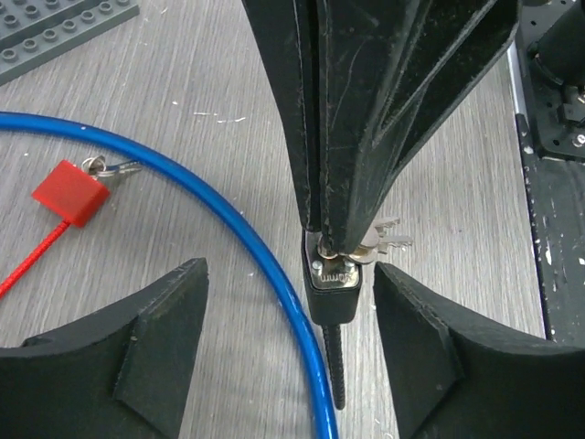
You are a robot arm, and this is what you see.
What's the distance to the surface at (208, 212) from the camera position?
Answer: About 10.9 in.
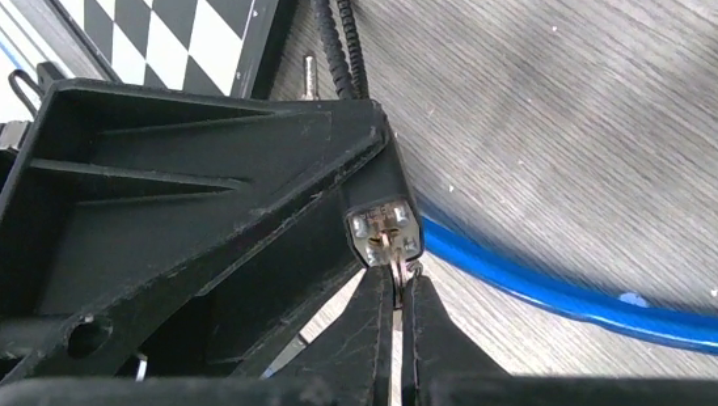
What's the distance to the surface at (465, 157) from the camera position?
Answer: About 8.8 in.
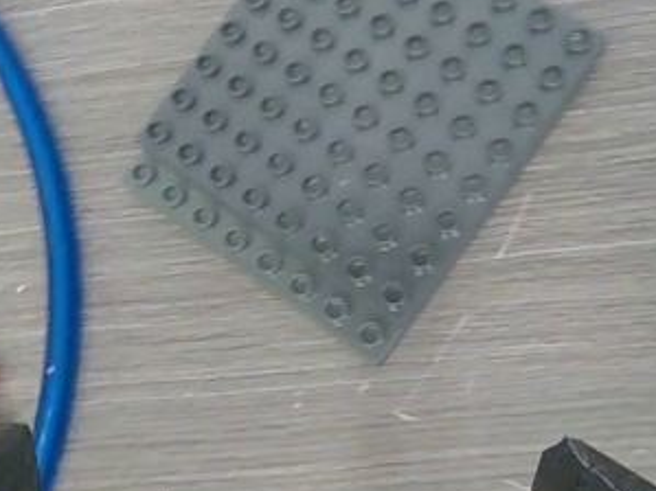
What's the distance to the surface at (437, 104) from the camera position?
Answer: About 13.8 in.
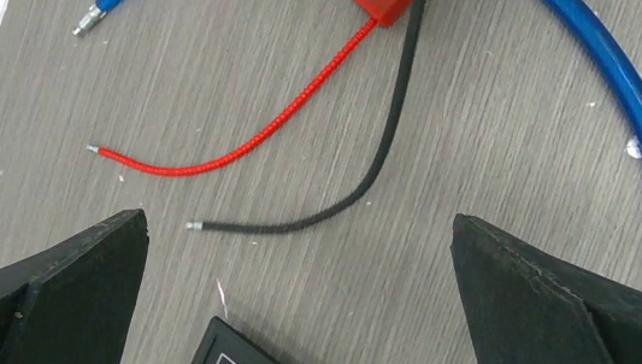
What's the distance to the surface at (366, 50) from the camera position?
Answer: About 11.9 in.
